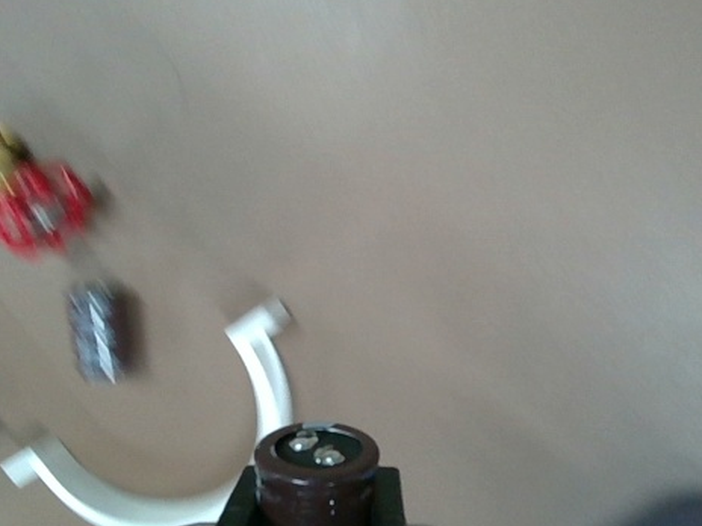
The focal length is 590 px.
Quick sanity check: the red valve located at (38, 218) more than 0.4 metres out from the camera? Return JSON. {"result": false}
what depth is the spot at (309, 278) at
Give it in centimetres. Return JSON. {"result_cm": 31.4}
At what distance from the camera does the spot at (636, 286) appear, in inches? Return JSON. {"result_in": 11.3}
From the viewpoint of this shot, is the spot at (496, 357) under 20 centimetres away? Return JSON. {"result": false}
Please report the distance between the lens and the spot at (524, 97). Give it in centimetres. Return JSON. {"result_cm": 28.0}
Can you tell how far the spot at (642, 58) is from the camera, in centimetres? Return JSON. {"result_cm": 26.9}
